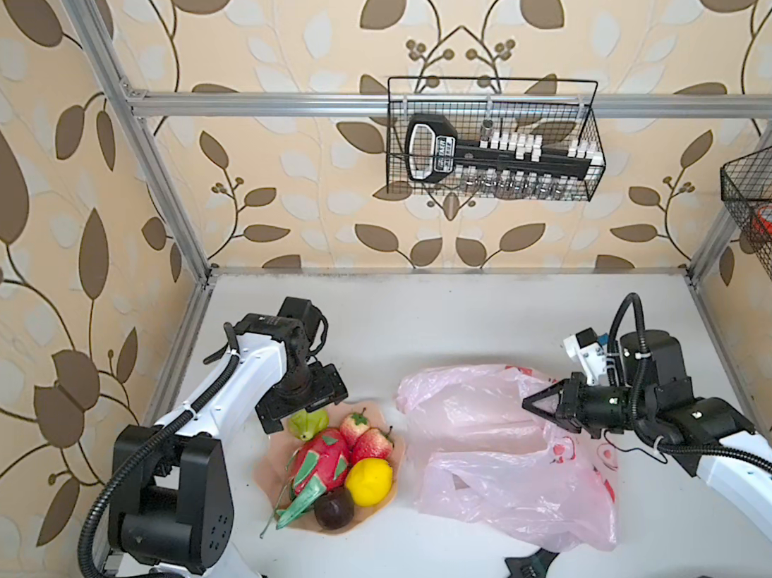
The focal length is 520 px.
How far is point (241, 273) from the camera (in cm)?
123.1
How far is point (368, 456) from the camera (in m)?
0.864
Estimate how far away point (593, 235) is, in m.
1.186
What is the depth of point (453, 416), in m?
0.977
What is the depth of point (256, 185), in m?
1.088
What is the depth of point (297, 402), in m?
0.775
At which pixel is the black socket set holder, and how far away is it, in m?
(435, 152), 0.855 m
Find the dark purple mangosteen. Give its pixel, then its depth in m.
(334, 509), 0.784 m
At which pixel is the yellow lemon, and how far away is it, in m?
(369, 482), 0.826 m
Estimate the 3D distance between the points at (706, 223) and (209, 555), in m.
1.166
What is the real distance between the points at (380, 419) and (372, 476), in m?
0.121
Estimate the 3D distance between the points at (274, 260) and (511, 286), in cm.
57.0
